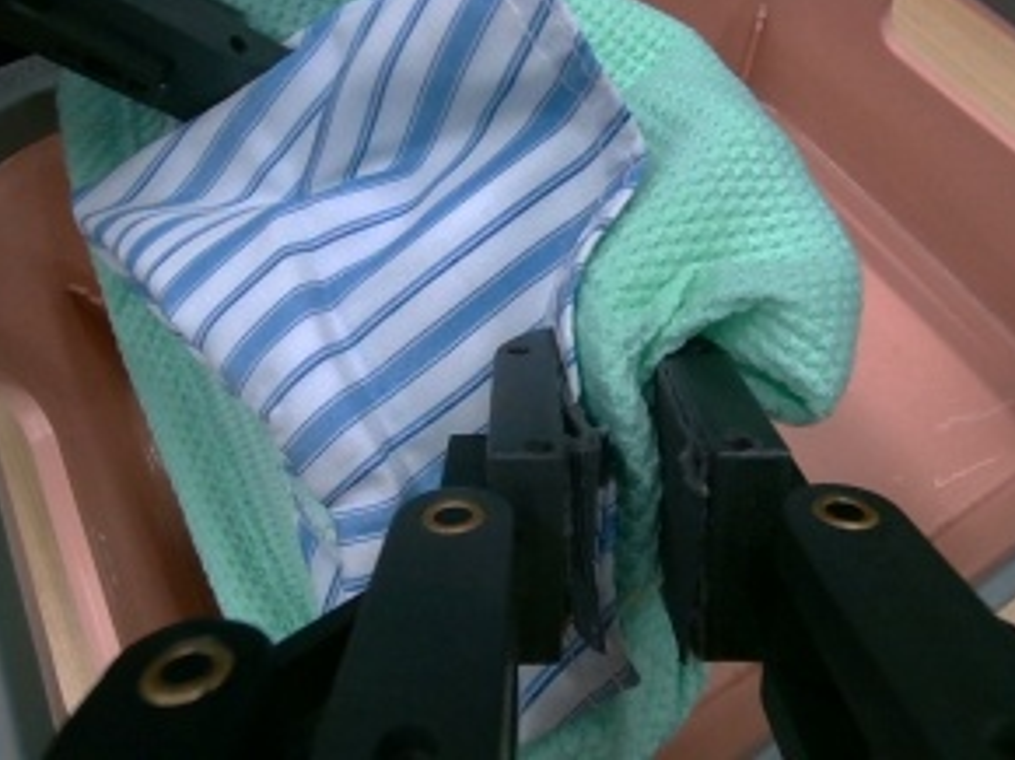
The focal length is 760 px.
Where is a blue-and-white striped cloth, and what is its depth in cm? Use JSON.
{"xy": [355, 229], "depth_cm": 11.6}
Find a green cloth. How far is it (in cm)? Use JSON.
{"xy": [726, 260], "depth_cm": 9.5}
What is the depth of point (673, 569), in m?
0.085
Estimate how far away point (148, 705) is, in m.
0.052
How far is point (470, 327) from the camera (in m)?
0.104
